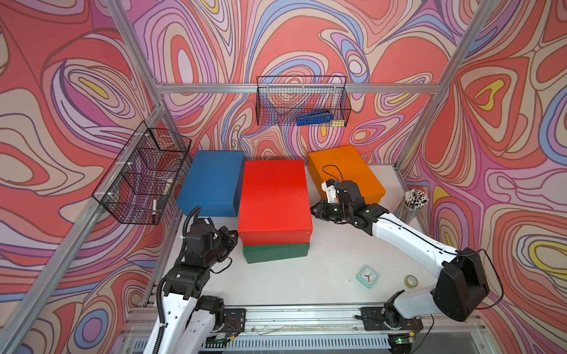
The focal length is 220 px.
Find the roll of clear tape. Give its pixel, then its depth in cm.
(411, 281), 83.6 cm
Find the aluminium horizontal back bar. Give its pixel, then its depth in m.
(428, 89), 0.917 m
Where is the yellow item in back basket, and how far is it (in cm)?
(335, 123), 85.7 cm
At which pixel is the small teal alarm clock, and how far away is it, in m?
(366, 276), 0.824 m
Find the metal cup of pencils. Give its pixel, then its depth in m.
(414, 199), 0.855 m
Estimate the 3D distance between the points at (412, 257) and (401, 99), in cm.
77.3
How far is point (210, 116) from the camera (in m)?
1.031
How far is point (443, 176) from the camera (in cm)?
90.9
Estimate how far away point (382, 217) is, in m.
0.574
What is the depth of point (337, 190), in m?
0.646
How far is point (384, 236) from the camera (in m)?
0.554
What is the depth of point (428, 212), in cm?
101.9
